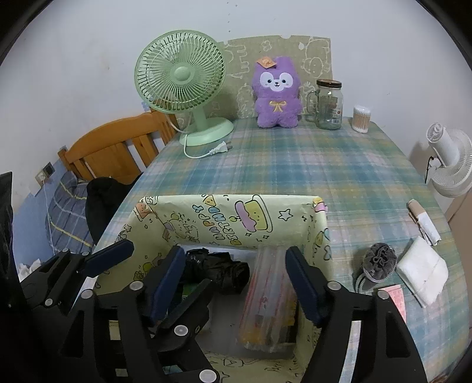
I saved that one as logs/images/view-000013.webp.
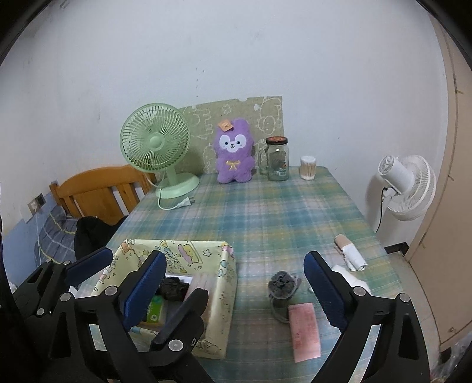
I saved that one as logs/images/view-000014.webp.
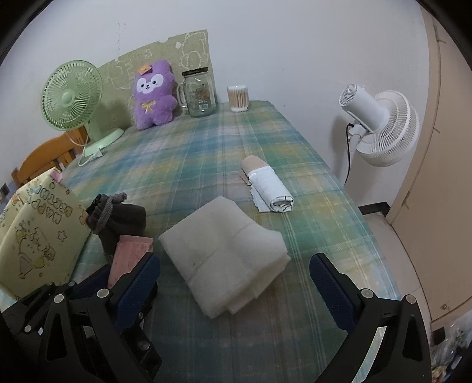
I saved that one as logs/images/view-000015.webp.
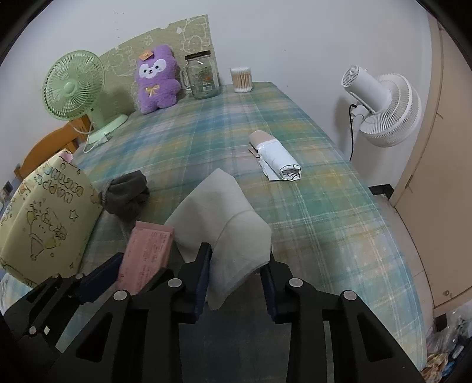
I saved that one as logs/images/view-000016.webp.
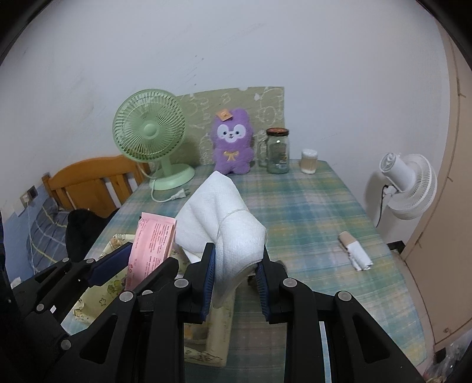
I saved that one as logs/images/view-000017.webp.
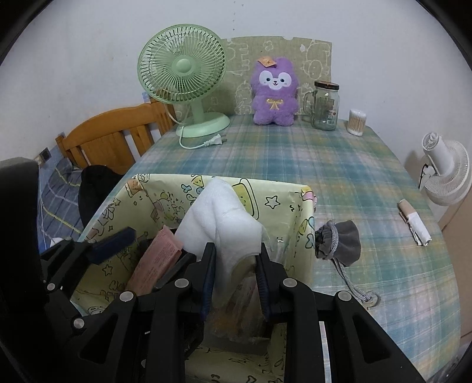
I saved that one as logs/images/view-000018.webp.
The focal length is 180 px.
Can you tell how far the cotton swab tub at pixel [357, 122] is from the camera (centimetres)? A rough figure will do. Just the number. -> 40
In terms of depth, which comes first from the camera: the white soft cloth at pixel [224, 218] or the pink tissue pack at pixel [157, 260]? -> white soft cloth
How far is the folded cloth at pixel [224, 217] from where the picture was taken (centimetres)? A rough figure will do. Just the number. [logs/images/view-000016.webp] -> 11
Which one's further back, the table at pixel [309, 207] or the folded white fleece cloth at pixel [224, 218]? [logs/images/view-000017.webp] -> table
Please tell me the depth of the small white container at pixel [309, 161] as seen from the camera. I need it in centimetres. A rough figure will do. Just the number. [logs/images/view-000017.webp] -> 53
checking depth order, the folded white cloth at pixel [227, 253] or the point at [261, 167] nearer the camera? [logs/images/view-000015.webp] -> folded white cloth at pixel [227, 253]
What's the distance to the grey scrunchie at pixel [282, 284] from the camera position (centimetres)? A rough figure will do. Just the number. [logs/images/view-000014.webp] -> 23
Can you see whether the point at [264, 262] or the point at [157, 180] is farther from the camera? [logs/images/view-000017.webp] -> point at [157, 180]
